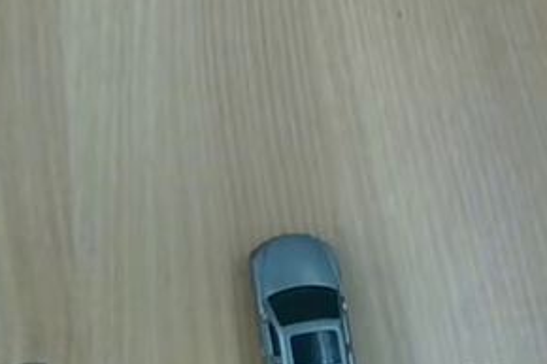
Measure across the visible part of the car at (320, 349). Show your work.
Real span ≈ 2.6 cm
Endpoints: (262, 357), (352, 345)
Span in pixels = √((352 − 262)² + (357 − 345)²) = 91 px
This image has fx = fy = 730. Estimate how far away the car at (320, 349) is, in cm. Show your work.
Distance from the camera = focal length × real span ÷ span in pixels = 730 × 2.6 ÷ 91 = 20.9 cm
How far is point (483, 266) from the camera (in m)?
0.243
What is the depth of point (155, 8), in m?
0.249
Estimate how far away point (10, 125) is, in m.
0.229
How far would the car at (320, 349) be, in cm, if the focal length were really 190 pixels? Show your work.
Distance from the camera = focal length × real span ÷ span in pixels = 190 × 2.6 ÷ 91 = 5.4 cm
